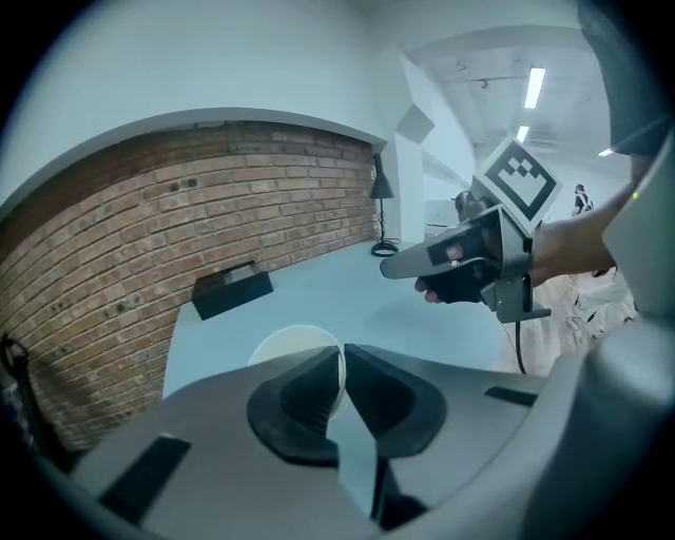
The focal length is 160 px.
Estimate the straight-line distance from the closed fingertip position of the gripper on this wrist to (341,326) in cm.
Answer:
26.0

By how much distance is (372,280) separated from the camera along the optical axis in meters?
0.55

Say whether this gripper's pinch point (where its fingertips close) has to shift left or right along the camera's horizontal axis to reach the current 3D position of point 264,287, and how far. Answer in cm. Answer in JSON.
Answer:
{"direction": "left", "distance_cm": 26.2}

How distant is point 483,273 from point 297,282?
0.56m

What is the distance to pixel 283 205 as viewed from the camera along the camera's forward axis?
0.69 meters

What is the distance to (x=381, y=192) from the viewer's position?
0.69 meters

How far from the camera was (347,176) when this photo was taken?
35.37 inches

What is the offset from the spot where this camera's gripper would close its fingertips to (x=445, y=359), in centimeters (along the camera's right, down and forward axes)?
(18.4, 11.4, 12.3)

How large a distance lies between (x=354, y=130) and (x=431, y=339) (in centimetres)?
98.7

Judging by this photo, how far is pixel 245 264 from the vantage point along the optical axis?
620 millimetres

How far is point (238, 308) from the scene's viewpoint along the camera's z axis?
446 millimetres

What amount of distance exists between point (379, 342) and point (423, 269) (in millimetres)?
217

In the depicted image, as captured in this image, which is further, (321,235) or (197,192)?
(321,235)

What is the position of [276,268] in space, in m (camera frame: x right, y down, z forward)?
(-0.302, 0.007, 0.740)

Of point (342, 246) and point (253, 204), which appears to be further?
point (342, 246)

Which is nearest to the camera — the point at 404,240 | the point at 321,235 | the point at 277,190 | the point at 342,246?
the point at 277,190

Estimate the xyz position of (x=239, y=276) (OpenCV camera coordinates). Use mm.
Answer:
(-337, 34, 490)

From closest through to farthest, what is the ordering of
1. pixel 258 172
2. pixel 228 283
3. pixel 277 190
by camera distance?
pixel 228 283
pixel 258 172
pixel 277 190

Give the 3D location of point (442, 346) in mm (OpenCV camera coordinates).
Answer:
(201, 156, 260)

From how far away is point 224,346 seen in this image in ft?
1.00

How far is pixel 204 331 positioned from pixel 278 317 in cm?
22.5

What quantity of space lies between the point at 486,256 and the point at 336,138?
1.01 meters

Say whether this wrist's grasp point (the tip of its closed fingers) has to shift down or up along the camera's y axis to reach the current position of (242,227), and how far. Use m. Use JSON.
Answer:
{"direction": "up", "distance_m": 0.220}

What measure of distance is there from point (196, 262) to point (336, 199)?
76.4 centimetres

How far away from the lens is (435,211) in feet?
4.62

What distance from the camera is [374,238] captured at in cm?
113.0
